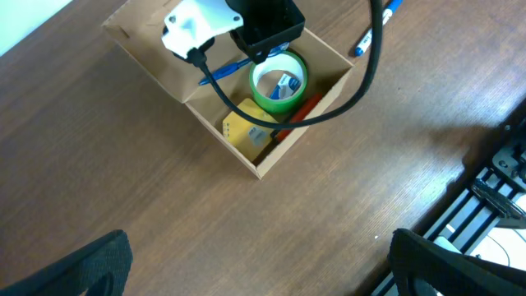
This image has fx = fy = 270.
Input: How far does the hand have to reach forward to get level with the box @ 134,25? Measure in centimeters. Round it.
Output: 34 centimeters
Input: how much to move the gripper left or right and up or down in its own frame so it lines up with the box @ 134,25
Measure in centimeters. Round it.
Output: 18 centimeters to the left, then 6 centimeters up
